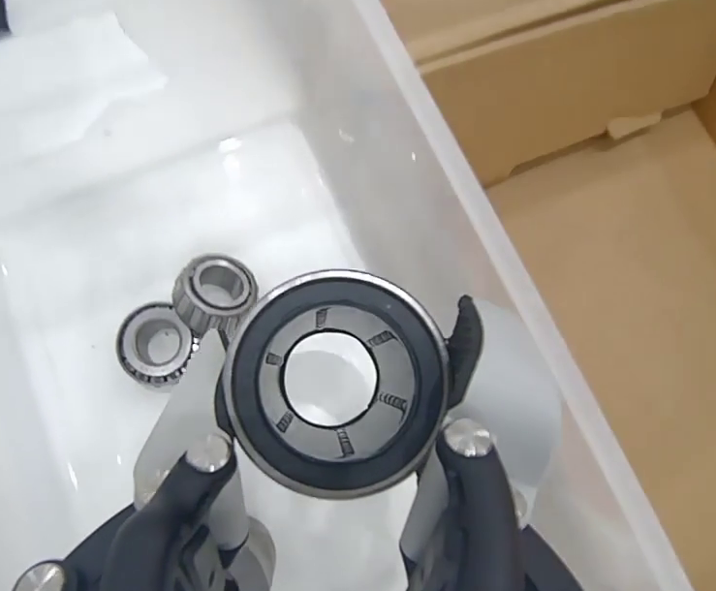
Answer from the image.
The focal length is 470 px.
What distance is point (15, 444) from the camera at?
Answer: about 0.190 meters
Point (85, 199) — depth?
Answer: about 0.224 meters
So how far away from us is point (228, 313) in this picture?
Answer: about 0.194 meters
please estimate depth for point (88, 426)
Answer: about 0.196 meters
